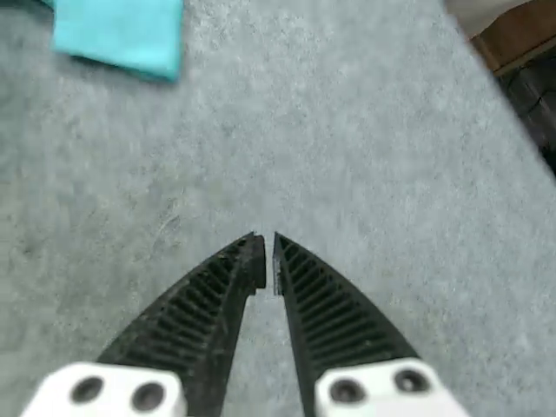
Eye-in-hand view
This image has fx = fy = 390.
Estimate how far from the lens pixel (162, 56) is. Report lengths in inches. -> 9.7 inches
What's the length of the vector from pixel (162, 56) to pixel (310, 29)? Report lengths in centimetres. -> 10.9 centimetres
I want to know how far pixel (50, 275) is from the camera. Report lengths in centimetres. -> 22.1 centimetres
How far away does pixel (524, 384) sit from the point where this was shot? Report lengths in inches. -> 11.4 inches
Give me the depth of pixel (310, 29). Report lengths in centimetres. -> 28.4 centimetres
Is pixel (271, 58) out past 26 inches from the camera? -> no
